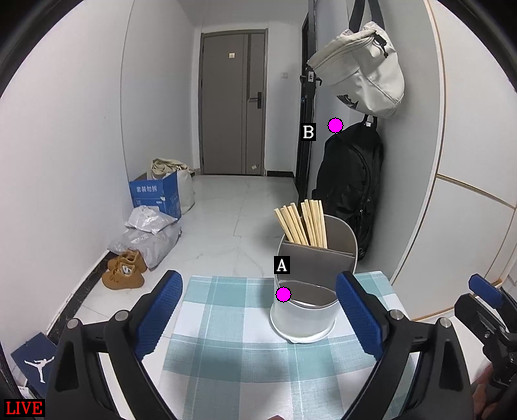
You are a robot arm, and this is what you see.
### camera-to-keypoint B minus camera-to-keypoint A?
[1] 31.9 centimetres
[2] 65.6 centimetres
2

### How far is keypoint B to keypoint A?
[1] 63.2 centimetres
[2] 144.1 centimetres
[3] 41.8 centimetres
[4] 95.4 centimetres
4

